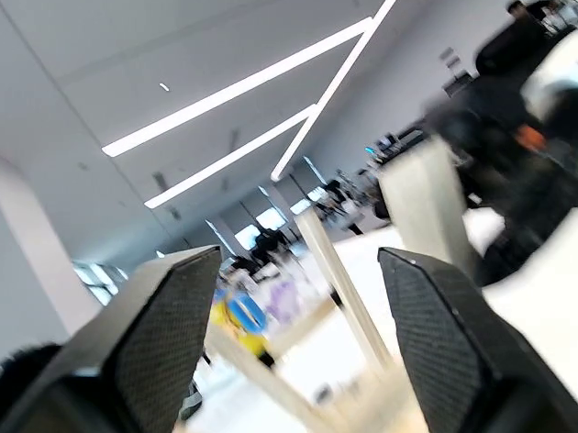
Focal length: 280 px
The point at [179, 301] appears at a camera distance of 70 mm.
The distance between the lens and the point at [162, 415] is 61 mm.
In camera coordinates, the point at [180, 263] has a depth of 74 mm.
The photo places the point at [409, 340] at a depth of 75 mm.
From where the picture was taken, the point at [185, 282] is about 74 mm away.
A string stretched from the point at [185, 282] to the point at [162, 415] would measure 31 mm.
